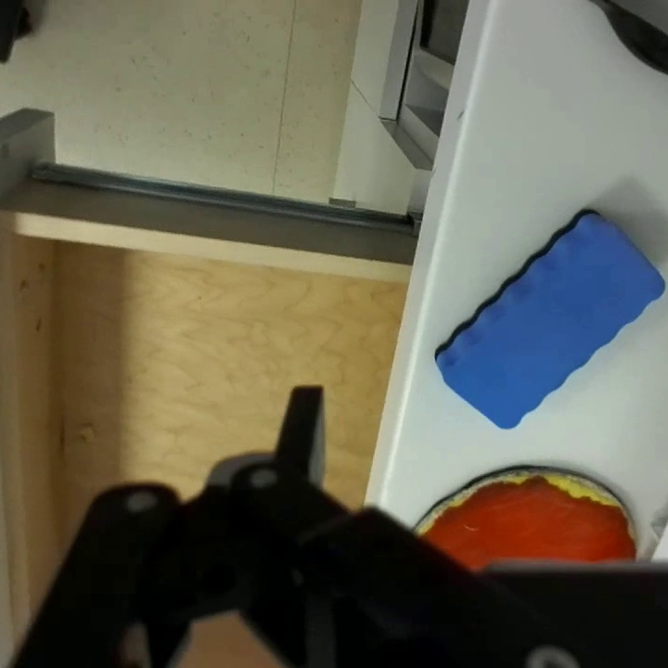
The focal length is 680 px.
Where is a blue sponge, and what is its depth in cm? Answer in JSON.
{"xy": [584, 286], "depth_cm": 30.6}
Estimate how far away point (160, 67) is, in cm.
103.2
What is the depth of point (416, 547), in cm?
9.0
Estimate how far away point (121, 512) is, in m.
0.10
